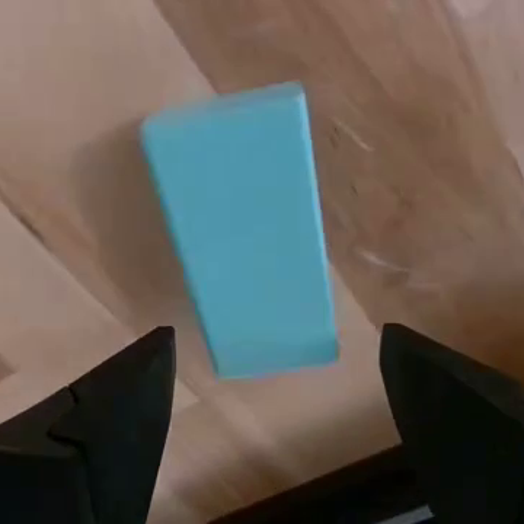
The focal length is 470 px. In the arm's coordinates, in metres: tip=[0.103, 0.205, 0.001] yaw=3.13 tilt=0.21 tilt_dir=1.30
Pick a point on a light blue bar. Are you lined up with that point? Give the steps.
Light blue bar: at (242, 232)
Spot straight below the gripper: (284, 343)
Offset right in the picture: about -0.009 m
Offset up in the picture: about 0.029 m
Picture right, in the arm's axes = (cos(yaw), sin(yaw)) = (cos(3.13), sin(3.13)) = (-1.000, 0.012)
Picture up, in the arm's axes = (-sin(yaw), cos(yaw)) = (-0.012, -1.000)
Move = offset right * picture right + offset up * picture up = -0.009 * (-1.000, 0.012) + 0.029 * (-0.012, -1.000) = (0.009, -0.029) m
New position = tip + move = (0.103, 0.205) + (0.009, -0.029) = (0.112, 0.176) m
Length of the move = sqrt(0.009^2 + (-0.029)^2) = 0.030 m
Lined up (within 0.02 m)? 0.030 >= 0.02, so no
